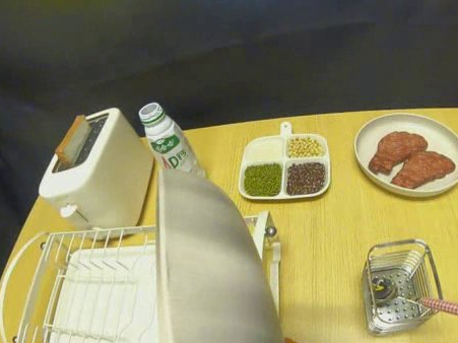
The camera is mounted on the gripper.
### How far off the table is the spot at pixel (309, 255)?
About 0 cm

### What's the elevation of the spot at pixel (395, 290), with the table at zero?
About 2 cm

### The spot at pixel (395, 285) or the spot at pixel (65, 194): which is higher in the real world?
The spot at pixel (65, 194)

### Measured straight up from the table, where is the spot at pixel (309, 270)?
About 0 cm

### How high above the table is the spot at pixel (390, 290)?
About 2 cm

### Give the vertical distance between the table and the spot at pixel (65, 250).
About 2 cm

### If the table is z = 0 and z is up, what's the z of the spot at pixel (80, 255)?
About 2 cm

